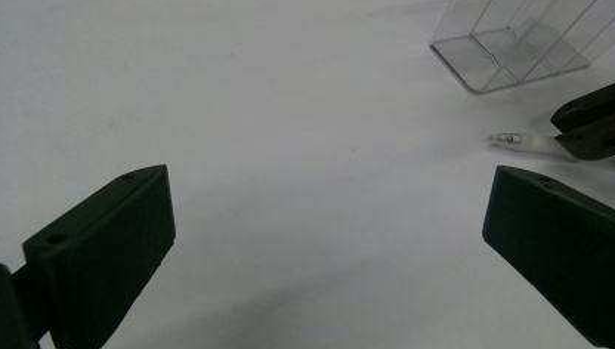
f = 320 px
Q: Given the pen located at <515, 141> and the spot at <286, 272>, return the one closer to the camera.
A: The nearer one is the spot at <286, 272>.
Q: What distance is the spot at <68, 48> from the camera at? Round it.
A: It's about 20 centimetres away.
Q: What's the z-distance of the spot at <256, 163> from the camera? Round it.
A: 17 centimetres or so.
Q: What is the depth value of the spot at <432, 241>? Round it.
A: Close to 16 centimetres.
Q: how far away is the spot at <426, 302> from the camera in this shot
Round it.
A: The depth is 14 centimetres.
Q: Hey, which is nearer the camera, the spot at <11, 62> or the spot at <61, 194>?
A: The spot at <61, 194>, it seems.
